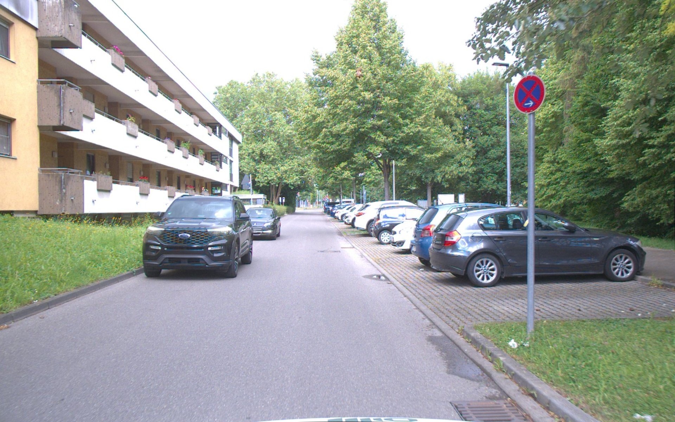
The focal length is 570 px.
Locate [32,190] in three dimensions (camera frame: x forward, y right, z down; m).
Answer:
(17.87, -9.77, -0.50)

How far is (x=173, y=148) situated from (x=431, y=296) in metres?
29.7

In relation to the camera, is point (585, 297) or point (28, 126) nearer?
point (585, 297)

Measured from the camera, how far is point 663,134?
1521 centimetres

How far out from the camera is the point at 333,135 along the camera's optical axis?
3123 centimetres

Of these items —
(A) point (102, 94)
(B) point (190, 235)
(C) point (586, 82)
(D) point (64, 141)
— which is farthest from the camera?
(A) point (102, 94)

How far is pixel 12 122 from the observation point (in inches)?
667

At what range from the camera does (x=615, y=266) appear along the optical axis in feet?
35.1

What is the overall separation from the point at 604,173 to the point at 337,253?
10.8 metres

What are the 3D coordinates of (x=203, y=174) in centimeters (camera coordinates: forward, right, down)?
(4632, -1138, -258)

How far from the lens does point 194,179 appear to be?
48.9 metres

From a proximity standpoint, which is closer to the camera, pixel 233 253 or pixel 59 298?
pixel 59 298

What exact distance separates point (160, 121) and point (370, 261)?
80.4ft

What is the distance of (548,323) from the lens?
6.94 meters

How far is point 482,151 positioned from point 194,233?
52.2 m

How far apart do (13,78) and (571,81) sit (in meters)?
25.4

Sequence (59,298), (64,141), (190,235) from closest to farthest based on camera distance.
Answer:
(59,298)
(190,235)
(64,141)

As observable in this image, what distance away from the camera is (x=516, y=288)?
10.2 metres

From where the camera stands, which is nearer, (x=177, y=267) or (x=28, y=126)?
(x=177, y=267)

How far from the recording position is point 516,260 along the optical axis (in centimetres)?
1056

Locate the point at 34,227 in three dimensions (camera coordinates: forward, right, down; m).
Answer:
(14.80, -8.05, 0.48)

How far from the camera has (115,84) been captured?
25.9 meters

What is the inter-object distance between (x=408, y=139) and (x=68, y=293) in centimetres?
2514
